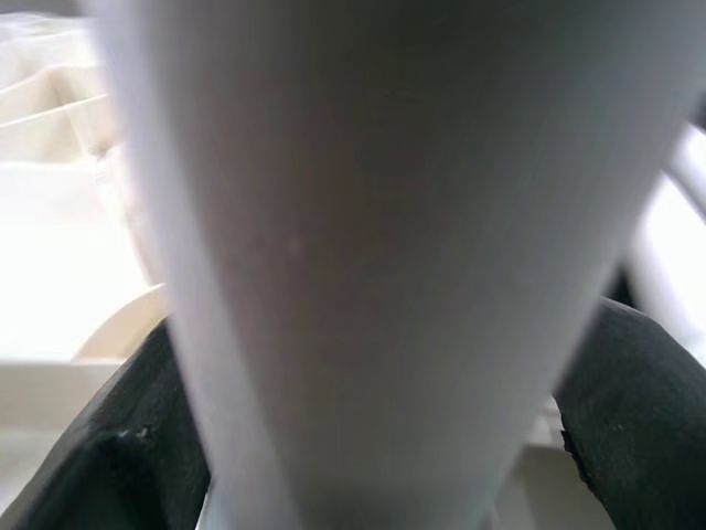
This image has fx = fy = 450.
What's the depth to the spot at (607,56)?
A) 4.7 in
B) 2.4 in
B)
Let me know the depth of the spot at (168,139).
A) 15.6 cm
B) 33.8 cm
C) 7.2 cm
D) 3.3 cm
C)
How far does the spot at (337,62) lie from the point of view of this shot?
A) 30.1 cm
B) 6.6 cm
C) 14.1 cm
B)
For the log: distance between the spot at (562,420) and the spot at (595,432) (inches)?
0.4 in.
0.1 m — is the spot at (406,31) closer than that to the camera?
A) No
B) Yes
B)
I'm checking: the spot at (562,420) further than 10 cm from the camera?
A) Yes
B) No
B)
